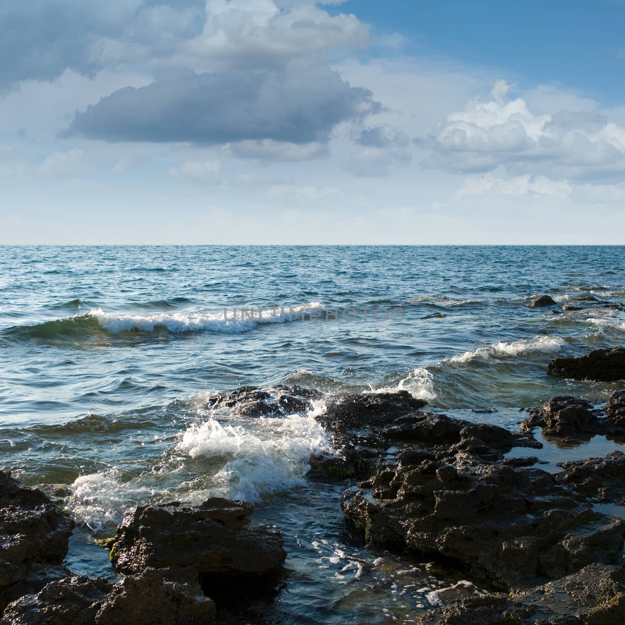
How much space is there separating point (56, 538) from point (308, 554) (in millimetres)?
2212

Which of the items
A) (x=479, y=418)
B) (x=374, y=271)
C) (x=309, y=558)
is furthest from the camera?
(x=374, y=271)

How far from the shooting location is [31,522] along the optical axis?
16.9 feet

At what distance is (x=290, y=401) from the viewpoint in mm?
10258

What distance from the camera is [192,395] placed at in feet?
37.3

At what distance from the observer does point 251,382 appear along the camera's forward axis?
12.7 m

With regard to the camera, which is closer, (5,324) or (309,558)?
(309,558)

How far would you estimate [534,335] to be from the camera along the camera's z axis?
18.3 m

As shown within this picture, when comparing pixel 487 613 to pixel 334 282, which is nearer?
pixel 487 613

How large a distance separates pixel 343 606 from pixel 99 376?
387 inches

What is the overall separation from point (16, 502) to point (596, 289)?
113 feet

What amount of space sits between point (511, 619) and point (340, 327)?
16.3m

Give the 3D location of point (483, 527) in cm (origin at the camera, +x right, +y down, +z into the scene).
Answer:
(155, 195, 550)

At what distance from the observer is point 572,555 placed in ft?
16.6

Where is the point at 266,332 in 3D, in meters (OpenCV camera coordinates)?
(-1.49, 0.65, 19.89)

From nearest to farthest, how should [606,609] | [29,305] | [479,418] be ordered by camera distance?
[606,609]
[479,418]
[29,305]

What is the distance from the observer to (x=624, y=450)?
320 inches

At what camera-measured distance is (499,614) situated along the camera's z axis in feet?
14.1

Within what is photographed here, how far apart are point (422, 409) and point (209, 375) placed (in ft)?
16.8

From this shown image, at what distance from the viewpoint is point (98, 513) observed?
631cm

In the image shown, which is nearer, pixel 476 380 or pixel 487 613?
pixel 487 613

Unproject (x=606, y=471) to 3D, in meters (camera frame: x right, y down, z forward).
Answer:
(3.27, 1.77, 6.75)

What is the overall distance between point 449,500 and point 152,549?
275 cm
